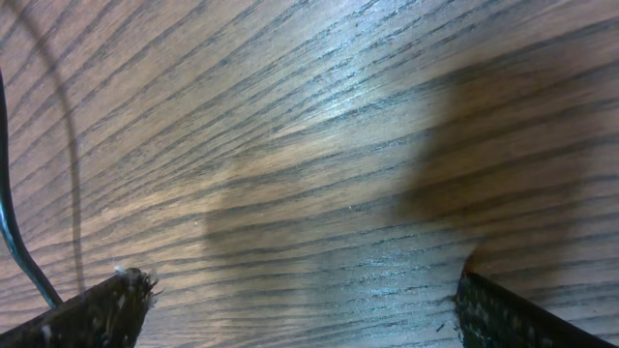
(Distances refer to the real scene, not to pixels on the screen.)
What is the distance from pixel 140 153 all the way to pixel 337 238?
82 millimetres

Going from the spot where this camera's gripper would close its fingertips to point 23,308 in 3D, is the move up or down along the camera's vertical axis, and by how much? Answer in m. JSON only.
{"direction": "down", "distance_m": 0.047}

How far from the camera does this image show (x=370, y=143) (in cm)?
9.2

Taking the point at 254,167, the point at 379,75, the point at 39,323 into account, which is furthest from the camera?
the point at 254,167

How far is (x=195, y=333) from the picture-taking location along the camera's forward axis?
0.470 feet

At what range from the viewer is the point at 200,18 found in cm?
9.8

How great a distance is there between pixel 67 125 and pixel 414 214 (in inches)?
5.58

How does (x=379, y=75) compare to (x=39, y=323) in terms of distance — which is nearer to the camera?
(x=39, y=323)

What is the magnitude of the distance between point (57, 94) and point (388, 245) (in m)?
0.142

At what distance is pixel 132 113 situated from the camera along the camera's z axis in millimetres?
118

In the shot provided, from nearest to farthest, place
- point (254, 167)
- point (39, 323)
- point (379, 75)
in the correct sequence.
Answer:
point (39, 323) < point (379, 75) < point (254, 167)

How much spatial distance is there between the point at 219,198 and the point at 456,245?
0.268 ft

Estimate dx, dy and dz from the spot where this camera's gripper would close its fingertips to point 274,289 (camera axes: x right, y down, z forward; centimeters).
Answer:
(-1.2, 1.0, 2.6)

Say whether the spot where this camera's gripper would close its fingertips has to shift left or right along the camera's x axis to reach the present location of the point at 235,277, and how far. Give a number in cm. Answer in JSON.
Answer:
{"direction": "left", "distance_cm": 2.8}

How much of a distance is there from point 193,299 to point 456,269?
10.7cm

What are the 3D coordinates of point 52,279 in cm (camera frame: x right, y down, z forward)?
(-13.8, 5.8, 16.9)

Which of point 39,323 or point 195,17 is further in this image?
point 195,17

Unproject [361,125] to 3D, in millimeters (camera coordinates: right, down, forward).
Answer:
(16, -14, 92)

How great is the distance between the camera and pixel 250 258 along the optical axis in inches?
4.72

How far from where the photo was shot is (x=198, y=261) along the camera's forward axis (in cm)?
12.9

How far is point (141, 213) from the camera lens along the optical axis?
0.132 meters

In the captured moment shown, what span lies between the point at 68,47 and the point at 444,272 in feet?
0.512

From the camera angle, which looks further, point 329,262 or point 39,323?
point 329,262

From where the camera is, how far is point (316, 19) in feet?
0.287

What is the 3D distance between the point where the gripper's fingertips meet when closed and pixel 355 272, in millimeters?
21

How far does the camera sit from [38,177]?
5.79 inches

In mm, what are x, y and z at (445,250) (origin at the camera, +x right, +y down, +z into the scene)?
(42, 24, 95)
